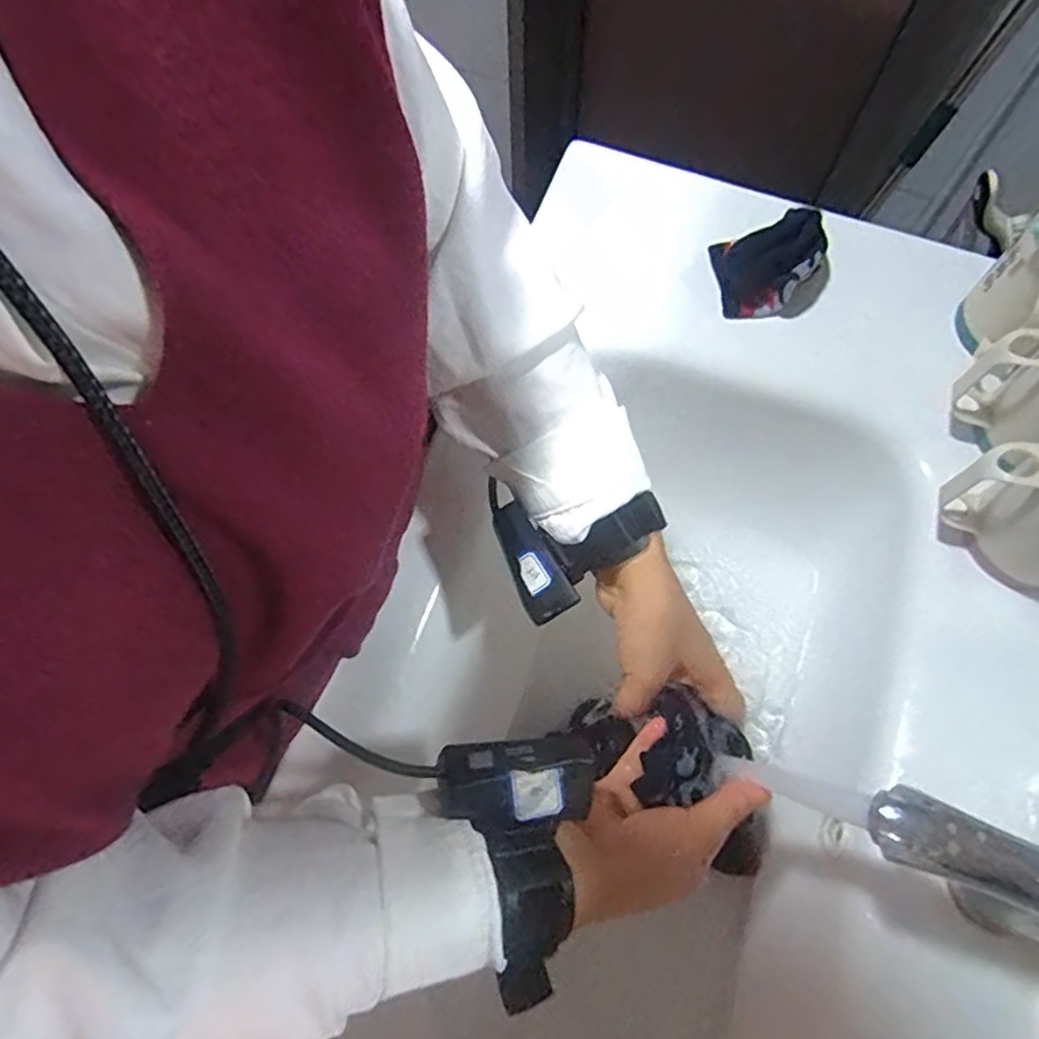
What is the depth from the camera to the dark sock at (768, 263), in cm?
50.8
